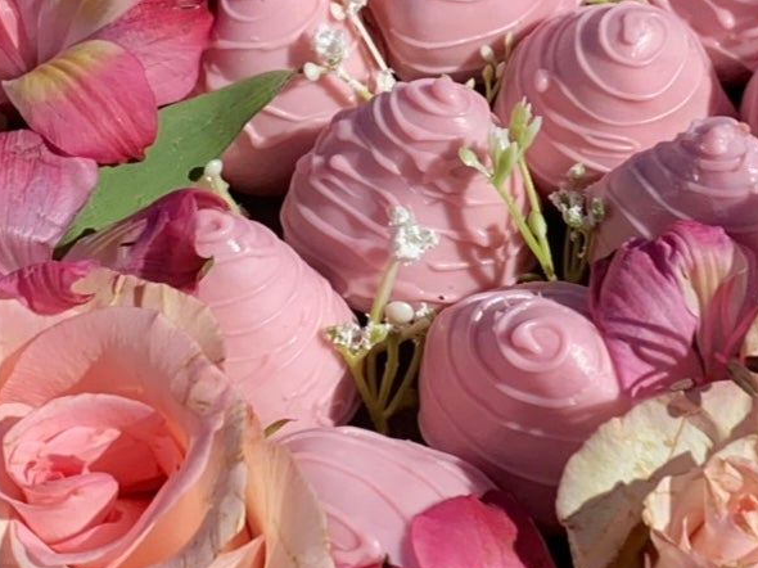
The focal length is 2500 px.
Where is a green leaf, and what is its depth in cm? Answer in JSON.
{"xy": [177, 152], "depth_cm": 43.1}
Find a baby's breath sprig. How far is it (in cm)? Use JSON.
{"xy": [515, 183], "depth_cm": 43.3}
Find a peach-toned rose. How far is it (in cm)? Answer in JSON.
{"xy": [114, 521], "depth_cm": 37.8}
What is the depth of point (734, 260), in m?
0.405
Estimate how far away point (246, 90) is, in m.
0.434
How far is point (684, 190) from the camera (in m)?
0.415
